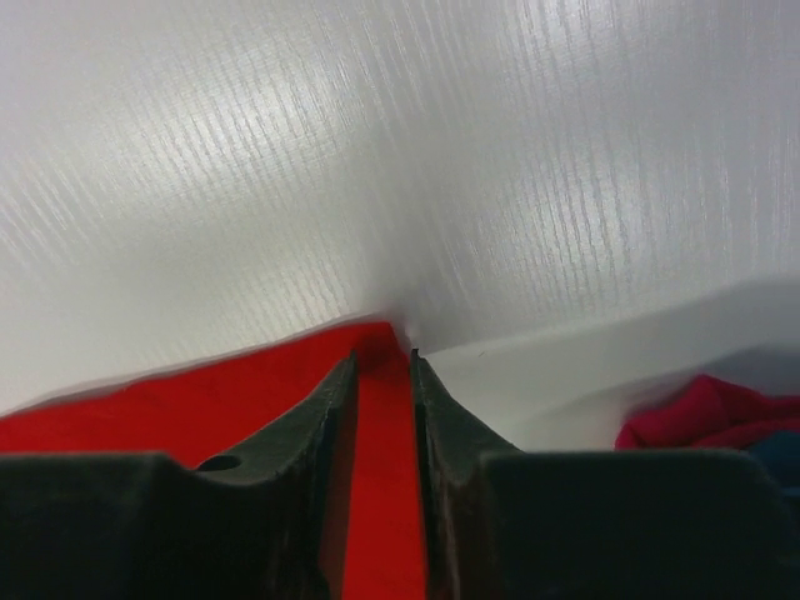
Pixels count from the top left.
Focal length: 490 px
* **camera range to the red cloth located at x=195, y=413:** 17.4 cm
* **the red cloth located at x=195, y=413 lateral side:** left
